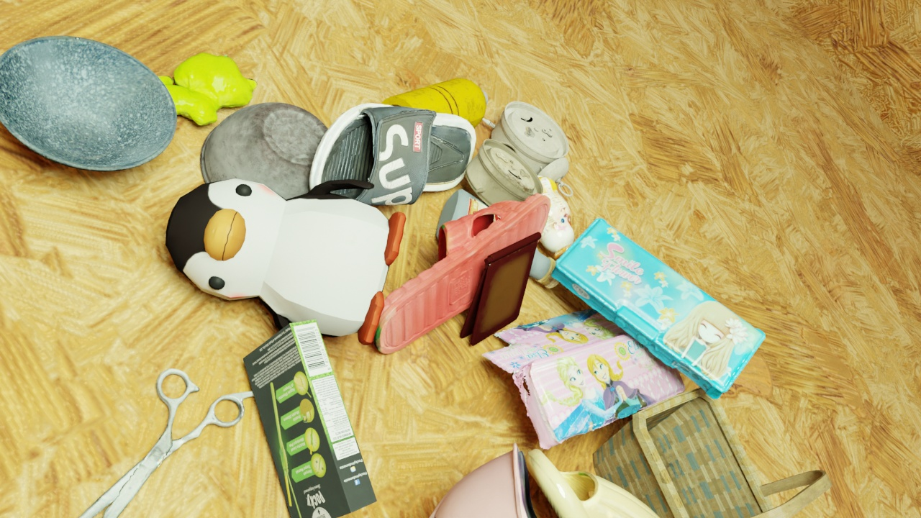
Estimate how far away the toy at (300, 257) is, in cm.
58.6
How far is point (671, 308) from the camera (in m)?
0.73
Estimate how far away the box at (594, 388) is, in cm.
72.7
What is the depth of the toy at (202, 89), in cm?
66.3
